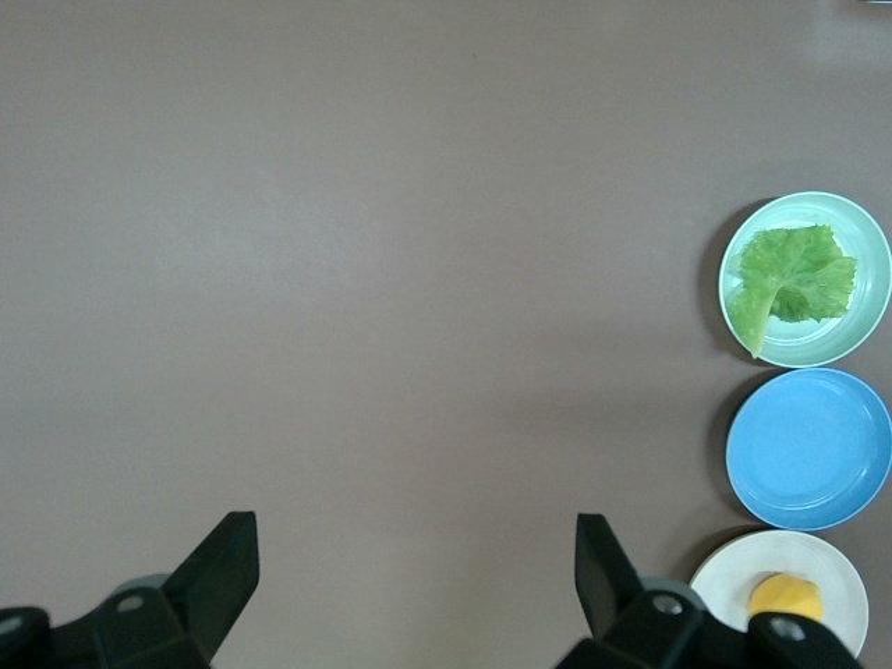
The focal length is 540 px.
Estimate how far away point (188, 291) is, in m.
0.63
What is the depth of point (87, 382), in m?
0.64
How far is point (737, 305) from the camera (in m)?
0.62
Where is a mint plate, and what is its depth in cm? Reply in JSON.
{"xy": [842, 337], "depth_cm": 62.3}
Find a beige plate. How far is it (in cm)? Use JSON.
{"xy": [725, 580], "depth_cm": 65.2}
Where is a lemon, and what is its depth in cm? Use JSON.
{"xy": [783, 597], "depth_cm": 62.4}
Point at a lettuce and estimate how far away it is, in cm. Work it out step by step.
Pixel: (795, 276)
Edges: (727, 308), (842, 254)
Size in the image = √((842 - 727)² + (308 - 254)²) = 127 px
Physical size ≈ 14.2 cm
Depth = focal length × physical size / size in the image = 540 × 14.2 / 127 = 60.4 cm
